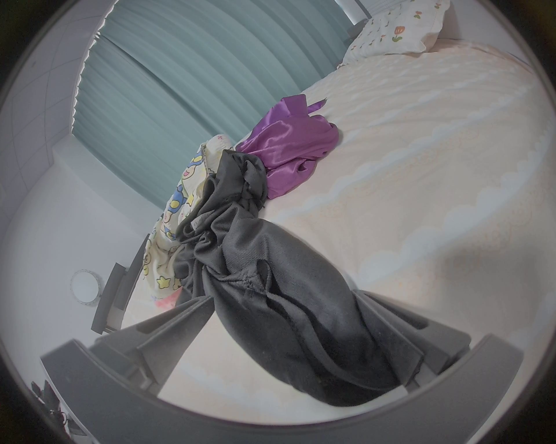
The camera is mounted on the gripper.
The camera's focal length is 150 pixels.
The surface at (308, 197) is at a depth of 144 millimetres.
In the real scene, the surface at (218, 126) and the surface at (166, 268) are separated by 1501 millimetres, point to point.
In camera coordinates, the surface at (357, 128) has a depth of 156 millimetres.
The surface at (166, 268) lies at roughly 179 millimetres from the camera.
